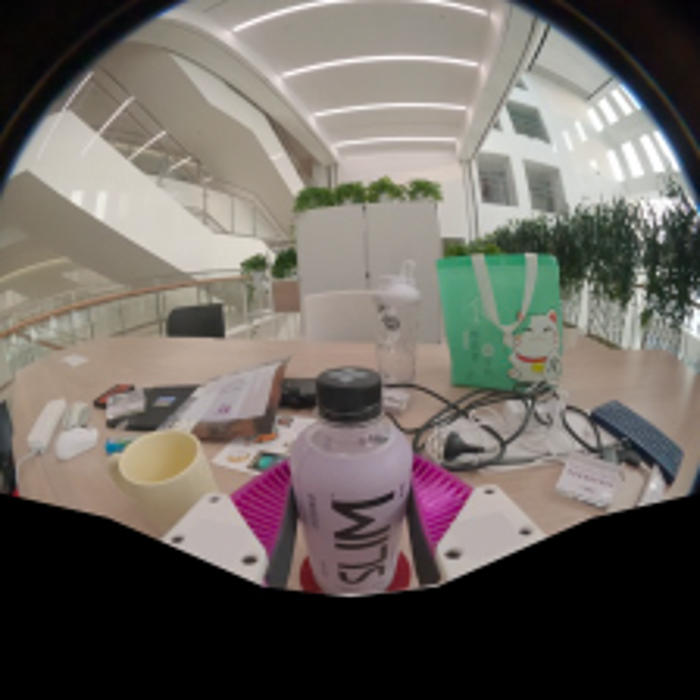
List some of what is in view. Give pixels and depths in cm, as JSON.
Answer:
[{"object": "yellow bowl", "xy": [160, 464], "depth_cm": 21.7}, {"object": "cluttered round counter", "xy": [251, 351], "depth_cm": 84.6}]

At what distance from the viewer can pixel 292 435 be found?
0.38 m

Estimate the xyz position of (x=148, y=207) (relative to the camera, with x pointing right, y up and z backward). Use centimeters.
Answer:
(-301.3, 208.5, -273.1)

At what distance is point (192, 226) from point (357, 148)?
5.52m

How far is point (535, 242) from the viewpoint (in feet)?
10.23

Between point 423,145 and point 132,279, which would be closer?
point 132,279

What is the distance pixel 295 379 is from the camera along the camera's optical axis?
1.682ft

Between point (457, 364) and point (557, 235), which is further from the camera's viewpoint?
point (557, 235)

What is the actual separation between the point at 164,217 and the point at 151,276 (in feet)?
3.23

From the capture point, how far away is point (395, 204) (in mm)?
2631

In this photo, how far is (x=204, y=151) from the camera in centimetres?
409.0

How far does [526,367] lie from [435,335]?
2577 mm

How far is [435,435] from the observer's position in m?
0.35

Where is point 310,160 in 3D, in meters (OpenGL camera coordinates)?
(-1.265, 5.812, -6.929)

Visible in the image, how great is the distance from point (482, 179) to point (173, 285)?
24.083ft

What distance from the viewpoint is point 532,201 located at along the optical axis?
483.0cm

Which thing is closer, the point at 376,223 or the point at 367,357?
the point at 367,357

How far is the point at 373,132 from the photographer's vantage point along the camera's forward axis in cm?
570.3
